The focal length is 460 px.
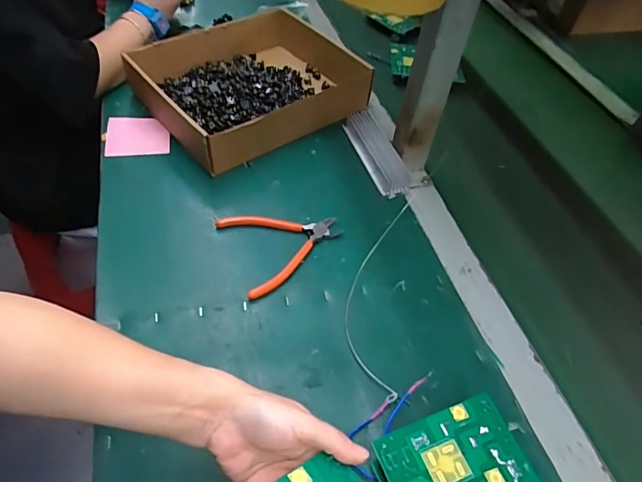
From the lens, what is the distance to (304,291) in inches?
20.35

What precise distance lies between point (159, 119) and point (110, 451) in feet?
1.474

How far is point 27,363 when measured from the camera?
285mm

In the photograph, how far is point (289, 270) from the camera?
527mm

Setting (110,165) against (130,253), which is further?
(110,165)

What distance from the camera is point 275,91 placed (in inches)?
28.14

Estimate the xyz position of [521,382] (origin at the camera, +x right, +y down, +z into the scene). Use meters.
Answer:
(0.206, 0.145, 0.472)

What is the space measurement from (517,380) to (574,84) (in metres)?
0.613

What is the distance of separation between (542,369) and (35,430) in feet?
3.567

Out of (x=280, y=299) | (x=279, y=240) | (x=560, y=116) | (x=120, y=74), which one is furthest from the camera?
(x=560, y=116)

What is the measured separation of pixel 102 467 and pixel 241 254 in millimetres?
252

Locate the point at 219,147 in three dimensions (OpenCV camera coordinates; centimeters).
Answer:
(-13.4, -12.4, 60.6)

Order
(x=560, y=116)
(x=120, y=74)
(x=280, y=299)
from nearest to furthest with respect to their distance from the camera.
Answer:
(x=280, y=299) → (x=120, y=74) → (x=560, y=116)

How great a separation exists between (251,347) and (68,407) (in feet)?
0.664

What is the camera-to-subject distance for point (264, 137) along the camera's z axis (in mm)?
640

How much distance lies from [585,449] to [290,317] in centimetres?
31.1

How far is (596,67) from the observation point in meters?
0.965

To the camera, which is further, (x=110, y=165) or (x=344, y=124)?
(x=344, y=124)

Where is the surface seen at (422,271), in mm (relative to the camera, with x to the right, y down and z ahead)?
(123, 37, 553)

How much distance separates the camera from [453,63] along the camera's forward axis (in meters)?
0.541

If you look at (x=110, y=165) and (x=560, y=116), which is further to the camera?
(x=560, y=116)

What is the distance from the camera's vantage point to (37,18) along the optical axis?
2.094 feet

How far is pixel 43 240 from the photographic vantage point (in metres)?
1.195
